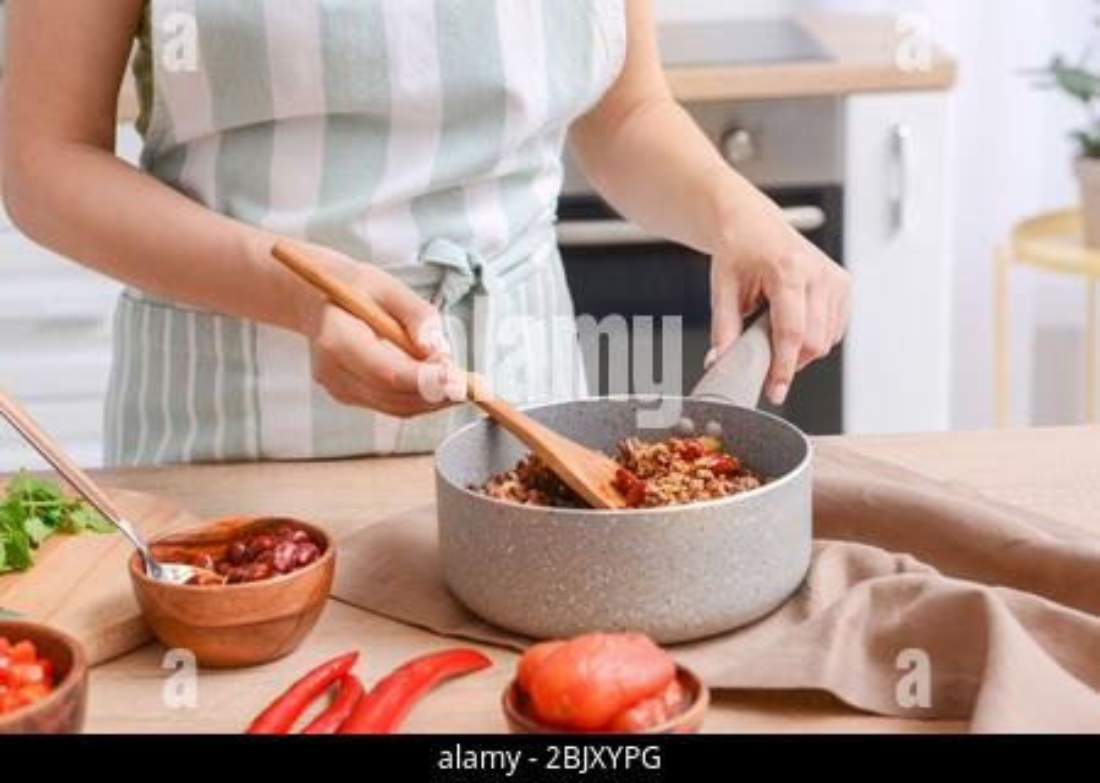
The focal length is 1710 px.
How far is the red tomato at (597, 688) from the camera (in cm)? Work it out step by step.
Edges: (526, 701), (675, 665)
Real span ≈ 7.0 cm
Span in the image = √((675 − 526)² + (701 − 665)²) = 153 px
Depth = focal length × real span ÷ span in the image = 1710 × 7.0 ÷ 153 = 78.2 cm
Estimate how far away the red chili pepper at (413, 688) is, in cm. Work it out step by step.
Edges: (341, 733), (468, 647)
Real span ≈ 7.9 cm
Span in the image = √((468 − 341)² + (733 − 647)²) = 153 px
Depth = focal length × real span ÷ span in the image = 1710 × 7.9 ÷ 153 = 88.3 cm
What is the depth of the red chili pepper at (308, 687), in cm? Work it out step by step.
Edges: (261, 734), (348, 651)
Real span ≈ 6.1 cm
Span in the image = √((348 − 261)² + (734 − 651)²) = 120 px
Depth = focal length × real span ÷ span in the image = 1710 × 6.1 ÷ 120 = 86.9 cm
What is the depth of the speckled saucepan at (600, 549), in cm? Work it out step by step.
Edges: (437, 528), (811, 514)
Real span ≈ 20.1 cm
Span in the image = √((811 − 437)² + (528 − 514)²) = 374 px
Depth = focal length × real span ÷ span in the image = 1710 × 20.1 ÷ 374 = 91.9 cm
